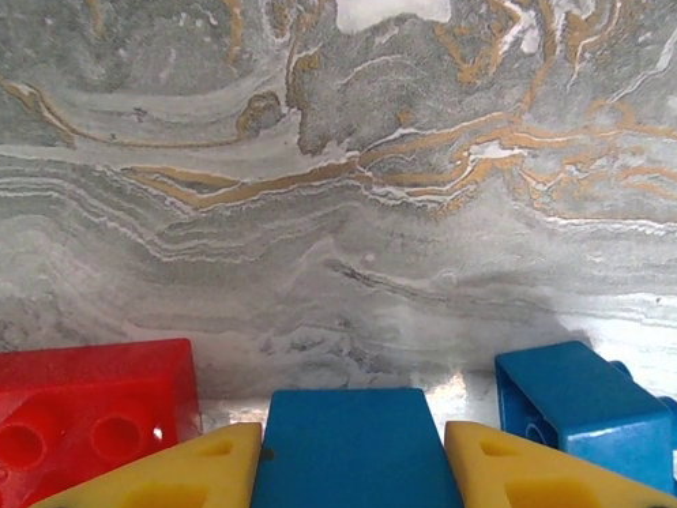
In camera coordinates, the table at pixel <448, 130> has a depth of 10 centimetres.
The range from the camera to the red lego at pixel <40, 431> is 9 centimetres.
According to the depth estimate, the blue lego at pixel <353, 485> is 8 centimetres from the camera.
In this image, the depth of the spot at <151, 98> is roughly 10 centimetres.
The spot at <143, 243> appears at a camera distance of 11 centimetres.
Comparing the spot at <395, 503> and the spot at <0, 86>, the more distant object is the spot at <0, 86>.
